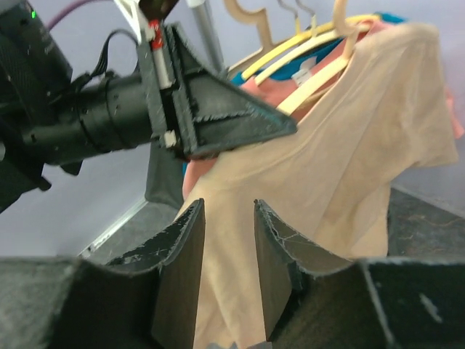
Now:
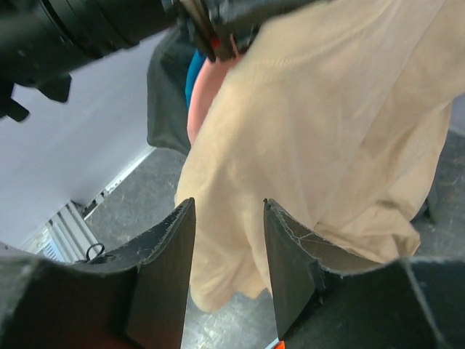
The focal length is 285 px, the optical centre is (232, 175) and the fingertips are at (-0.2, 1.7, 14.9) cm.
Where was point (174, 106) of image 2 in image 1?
[171, 169]
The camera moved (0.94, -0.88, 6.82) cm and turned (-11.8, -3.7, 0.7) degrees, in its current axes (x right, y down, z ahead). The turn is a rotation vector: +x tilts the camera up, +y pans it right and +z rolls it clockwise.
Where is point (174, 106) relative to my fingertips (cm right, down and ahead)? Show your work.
Same point in image 1: (171, 169)
Lens distortion: small, but the parallax is too slight for a reliable depth
Depth ≈ 37.0 cm
Right of the camera = (x - centre x) * depth / focal length = (174 - 232) * 37.0 / 285 = -7.5 cm
Down from the camera = (y - centre y) * depth / focal length = (106 - 175) * 37.0 / 285 = -9.0 cm
Offset = (right, down, depth) - fingertips = (-7.5, -9.0, 37.0) - (-0.2, 1.7, 14.9) = (-7.3, -10.7, 22.1) cm
Between the fingers? no
